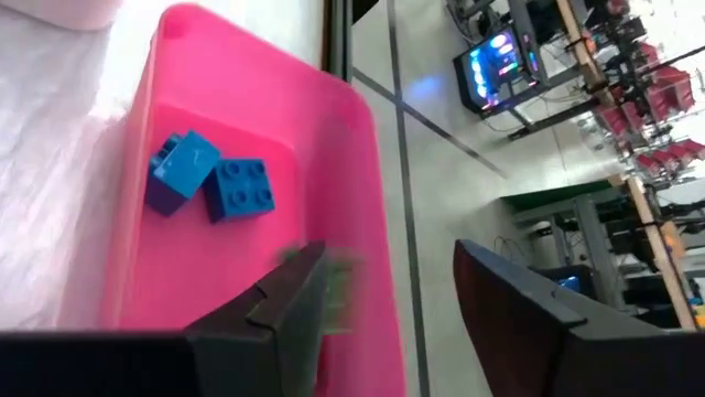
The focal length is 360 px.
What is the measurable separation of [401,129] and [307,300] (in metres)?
2.004

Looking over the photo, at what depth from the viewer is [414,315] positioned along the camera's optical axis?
1.606 m

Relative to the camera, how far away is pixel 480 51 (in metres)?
2.889

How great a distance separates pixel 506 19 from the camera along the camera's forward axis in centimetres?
338.4

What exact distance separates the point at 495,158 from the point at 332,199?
295.9 centimetres

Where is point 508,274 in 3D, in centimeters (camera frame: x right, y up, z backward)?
(3.5, -1.7, -7.9)

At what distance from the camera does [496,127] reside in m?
3.154

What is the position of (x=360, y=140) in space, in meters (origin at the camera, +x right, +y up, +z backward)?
(0.007, 0.036, -0.226)

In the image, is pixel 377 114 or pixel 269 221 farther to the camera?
pixel 377 114

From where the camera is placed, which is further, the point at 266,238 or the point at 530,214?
the point at 530,214

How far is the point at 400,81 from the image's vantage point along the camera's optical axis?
7.174 ft

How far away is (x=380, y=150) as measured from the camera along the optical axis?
1822mm

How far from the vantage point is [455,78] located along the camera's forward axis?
2864 mm

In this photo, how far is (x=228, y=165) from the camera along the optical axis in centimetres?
19.9

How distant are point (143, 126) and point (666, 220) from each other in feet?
9.003

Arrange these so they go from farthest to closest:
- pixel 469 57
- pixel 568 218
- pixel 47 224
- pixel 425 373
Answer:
1. pixel 469 57
2. pixel 568 218
3. pixel 425 373
4. pixel 47 224

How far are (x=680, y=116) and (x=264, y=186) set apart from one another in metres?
3.959
